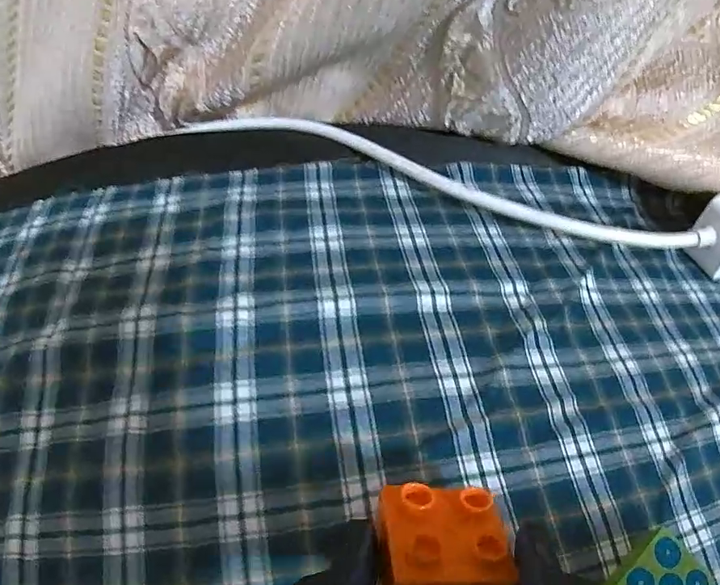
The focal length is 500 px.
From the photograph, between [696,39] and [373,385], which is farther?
[696,39]

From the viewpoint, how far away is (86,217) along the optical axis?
22.4 cm

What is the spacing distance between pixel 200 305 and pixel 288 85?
0.464ft

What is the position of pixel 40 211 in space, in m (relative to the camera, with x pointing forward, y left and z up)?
(0.229, 0.174, 0.054)

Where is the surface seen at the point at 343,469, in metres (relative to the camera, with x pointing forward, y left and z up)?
(0.145, 0.006, -0.054)

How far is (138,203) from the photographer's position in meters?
0.23

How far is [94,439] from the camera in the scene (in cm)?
14.5

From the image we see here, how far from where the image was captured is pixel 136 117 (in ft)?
0.85

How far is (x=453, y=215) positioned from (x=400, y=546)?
0.17m

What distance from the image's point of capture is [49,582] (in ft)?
0.36

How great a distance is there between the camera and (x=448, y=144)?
27.7 cm

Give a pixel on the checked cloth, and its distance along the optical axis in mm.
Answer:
(116, 383), 160 mm

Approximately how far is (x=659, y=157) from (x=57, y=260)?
322 millimetres

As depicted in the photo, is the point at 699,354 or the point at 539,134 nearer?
the point at 699,354

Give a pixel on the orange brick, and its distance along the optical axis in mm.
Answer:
(444,557), 102 mm

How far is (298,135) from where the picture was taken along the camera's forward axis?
27.5 cm

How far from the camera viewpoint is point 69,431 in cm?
14.6

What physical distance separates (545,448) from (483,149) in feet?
0.61
